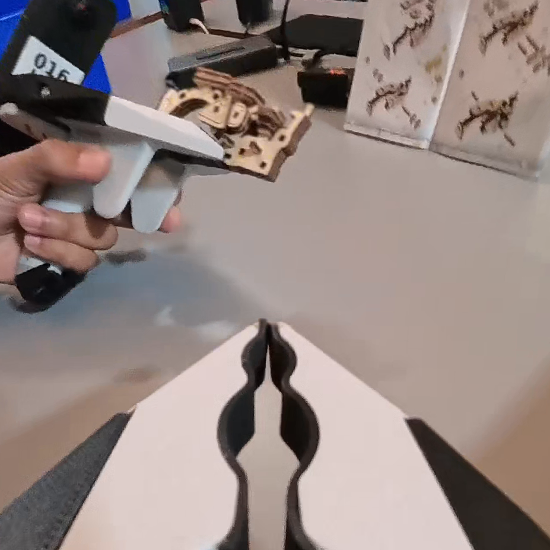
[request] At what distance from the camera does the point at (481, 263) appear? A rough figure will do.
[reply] 0.29 meters.
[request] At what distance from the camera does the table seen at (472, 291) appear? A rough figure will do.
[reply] 0.27 meters.
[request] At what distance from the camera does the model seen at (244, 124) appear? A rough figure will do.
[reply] 0.26 meters.
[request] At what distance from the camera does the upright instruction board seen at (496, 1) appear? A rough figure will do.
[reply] 0.36 meters.
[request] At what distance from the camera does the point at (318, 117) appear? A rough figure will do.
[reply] 0.50 meters.
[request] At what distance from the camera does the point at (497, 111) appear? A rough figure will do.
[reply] 0.36 meters.
